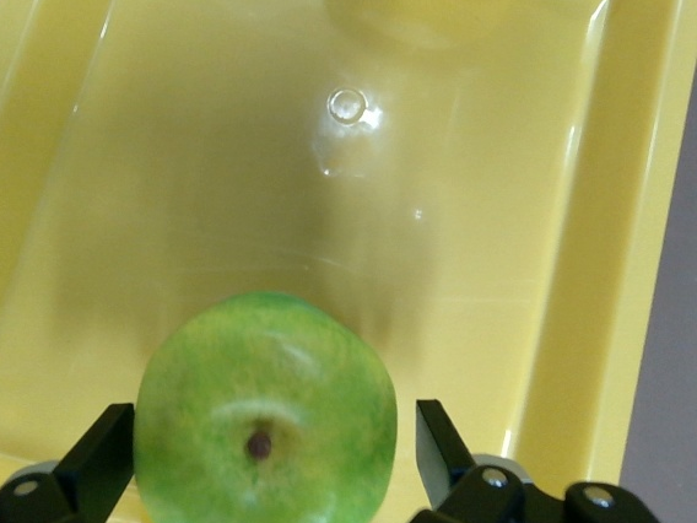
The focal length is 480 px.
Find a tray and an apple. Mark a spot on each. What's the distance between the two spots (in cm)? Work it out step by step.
Tray: pixel (194, 124), depth ≈ 19.6 cm
Apple: pixel (268, 404), depth ≈ 12.0 cm
Gap in the image plane ≈ 9.6 cm
Depth gap = 19.6 − 12.0 = 7.6 cm
Straight-line distance = √(gap in the image plane² + depth gap²) = √(9.6² + 7.6²) = 12.2 cm
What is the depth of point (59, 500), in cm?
9.9
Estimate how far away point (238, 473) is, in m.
0.12
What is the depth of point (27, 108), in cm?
17.0
